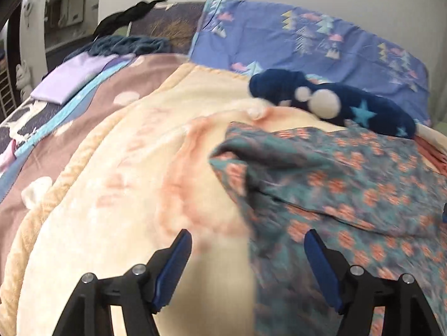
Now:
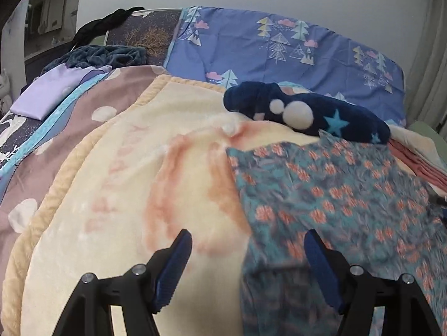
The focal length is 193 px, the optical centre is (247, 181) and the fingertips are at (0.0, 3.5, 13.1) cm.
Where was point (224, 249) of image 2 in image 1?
[240, 231]
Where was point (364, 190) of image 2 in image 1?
[390, 182]
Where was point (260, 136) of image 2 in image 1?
[285, 120]
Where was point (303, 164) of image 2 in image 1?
[329, 150]
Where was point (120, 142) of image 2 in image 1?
[141, 123]
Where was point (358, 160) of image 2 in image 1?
[385, 152]
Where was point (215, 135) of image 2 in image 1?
[239, 118]
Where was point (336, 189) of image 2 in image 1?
[362, 178]
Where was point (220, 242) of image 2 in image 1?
[237, 221]
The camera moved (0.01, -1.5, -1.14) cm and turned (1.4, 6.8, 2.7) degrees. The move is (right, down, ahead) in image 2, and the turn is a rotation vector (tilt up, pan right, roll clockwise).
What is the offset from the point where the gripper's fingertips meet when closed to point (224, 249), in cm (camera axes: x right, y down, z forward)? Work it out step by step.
In image 1: (240, 231)
Lens distortion: too large to triangulate
Estimated depth ~ 15.8 cm
Right of the camera ~ -2.0 cm
Down from the camera ~ 5.8 cm
From the fingertips = (right, down, depth) - fingertips = (-2.0, 5.8, 15.8) - (0.0, 3.5, 13.1) = (-2.0, 2.3, 2.7) cm
Is that point where the fingertips would close? no
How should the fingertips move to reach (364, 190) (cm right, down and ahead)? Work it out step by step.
In image 1: (390, 182)
Lens distortion: too large to triangulate
Estimated depth ~ 25.3 cm
Right of the camera ~ 17.9 cm
Down from the camera ~ 1.3 cm
From the fingertips = (right, down, depth) - fingertips = (17.9, 1.3, 25.3) - (0.0, 3.5, 13.1) = (17.9, -2.2, 12.2) cm
Is that point where the fingertips would close? no
